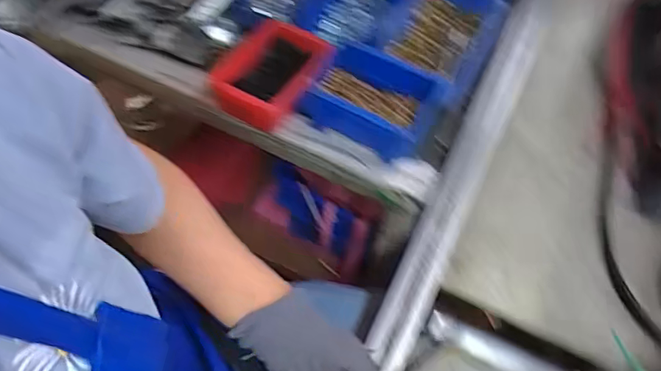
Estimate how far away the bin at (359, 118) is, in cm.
60.4
